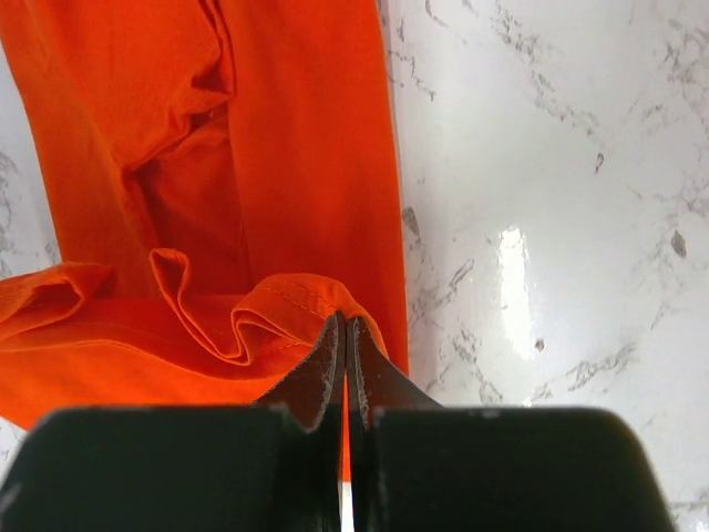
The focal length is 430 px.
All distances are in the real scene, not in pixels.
[request] What's the spatial distance between the spot at column 311, row 92 and the spot at column 613, row 327?
[reply] roughly 0.192 metres
[request] The spot at column 311, row 92 is how far from the camera?
[reply] The depth is 0.209 metres.
[request] From where this photo was taken, how far away is the spot at column 613, row 327?
[reply] Somewhere near 0.219 metres.
[request] What distance separates the spot at column 417, row 354 from the camera?
[reply] Estimated at 0.244 metres.
[request] quick q: the spot at column 269, row 376 under 0.3 metres from the cam? Answer yes or no.
[reply] Yes.
[request] Compute the depth of the spot at column 678, row 509 in camera coordinates.
[reply] It's 0.233 metres away.
[request] Check whether the distance from the camera to the spot at column 415, row 175 is below 0.099 metres. Answer yes or no.
[reply] No.
[request] Tell me how far into the scene the spot at column 237, row 85 sits, measured from the camera.
[reply] Somewhere near 0.208 metres.
